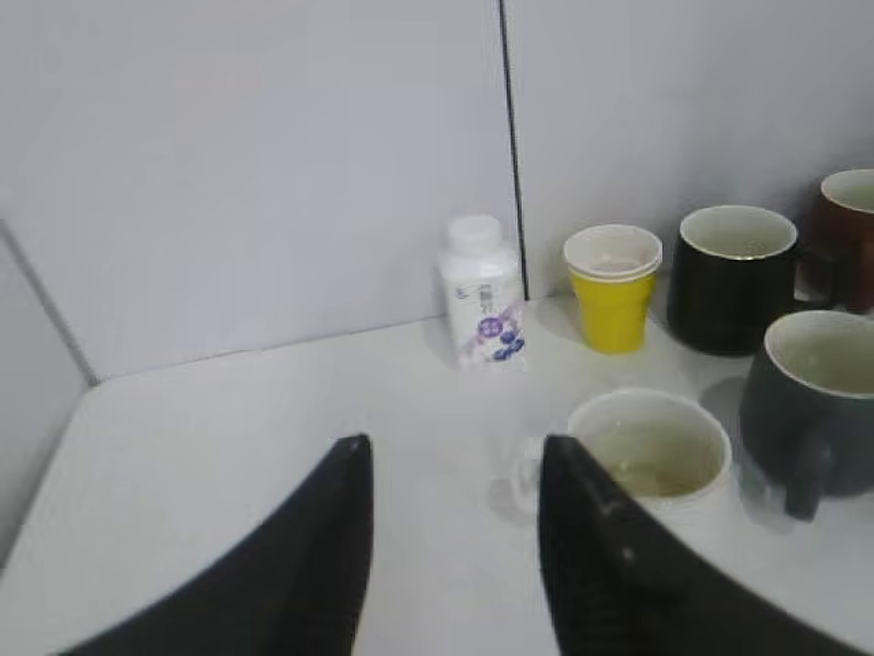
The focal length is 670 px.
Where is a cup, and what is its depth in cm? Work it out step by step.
Pixel: (611, 260)
Edges: (613, 226), (613, 353)
Apparent size = 353 − 226 = 127 px
True size ≈ 10.1 cm
Distance = focal length × true size ÷ apparent size = 670 × 10.1 ÷ 127 = 53.3 cm
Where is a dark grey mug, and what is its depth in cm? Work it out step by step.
Pixel: (809, 395)
Edges: (807, 312), (807, 520)
Apparent size = 520 − 312 = 208 px
True size ≈ 12.3 cm
Distance = focal length × true size ÷ apparent size = 670 × 12.3 ÷ 208 = 39.6 cm
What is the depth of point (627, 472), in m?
0.387
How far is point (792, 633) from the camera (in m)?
0.064
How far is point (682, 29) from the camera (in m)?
0.500
